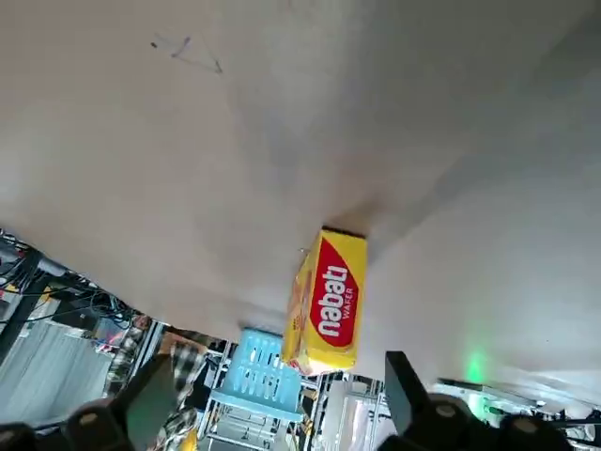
### Need the farther of the point at (x=100, y=429) and the box @ (x=330, y=303) from the camera. Tell me briefly.
The box @ (x=330, y=303), I'd say.

### I want to know how far the point at (x=253, y=361) is from the box @ (x=330, y=303). Tell me briefly.
Just about 27.7 inches.

### How far is the point at (x=208, y=59) away from the point at (x=225, y=184)? Tell me briefly.
Straight line: 4.3 inches.

### How much distance lies between the point at (x=300, y=311) and the point at (x=100, y=429), point to point? Tell me briefly.
~8.3 inches

### distance from the point at (x=347, y=47) to the point at (x=83, y=88)? Tell me briefly.
5.8 inches or so.

### How far away does the point at (x=300, y=311) sit from the point where this was shot? Tell me briefly.
Maybe 11.6 inches.

### Tell me how far into the scene the point at (x=347, y=47) sits, measured from the camera. Tell me briefly.
Approximately 5.2 inches.

### How far does the point at (x=208, y=59) lie from the point of view of this shot? Tell me briefly.
I'd estimate 6.0 inches.

